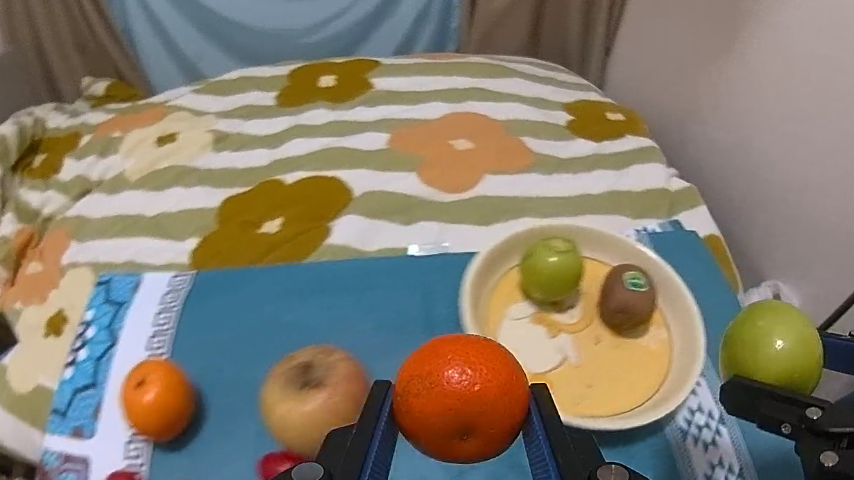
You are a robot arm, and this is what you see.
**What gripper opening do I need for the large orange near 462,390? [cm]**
Around 3.6 centimetres.

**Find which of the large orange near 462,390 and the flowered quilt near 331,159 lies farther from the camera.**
The flowered quilt.

